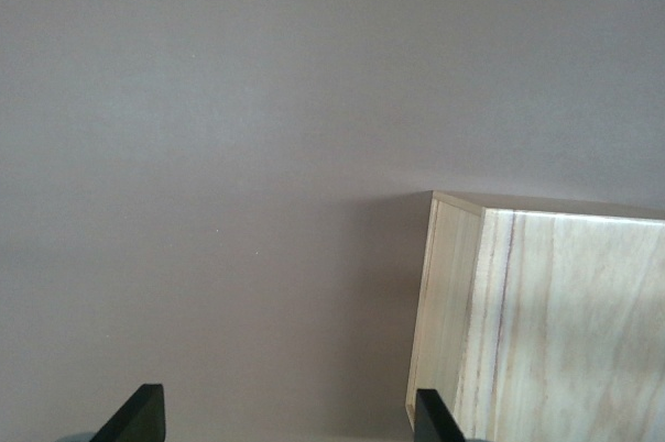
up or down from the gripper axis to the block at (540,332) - down
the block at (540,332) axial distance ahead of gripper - 264 mm
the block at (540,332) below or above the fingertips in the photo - above
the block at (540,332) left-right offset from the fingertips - right by 236 mm
